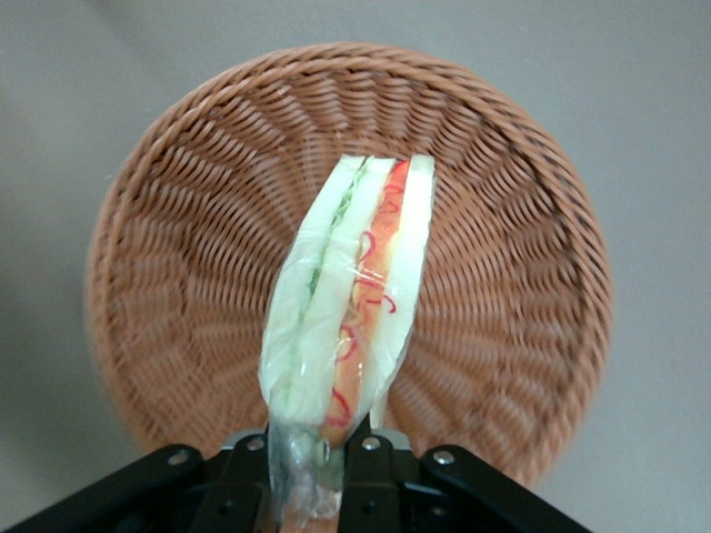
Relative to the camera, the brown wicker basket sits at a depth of 28.1 centimeters.
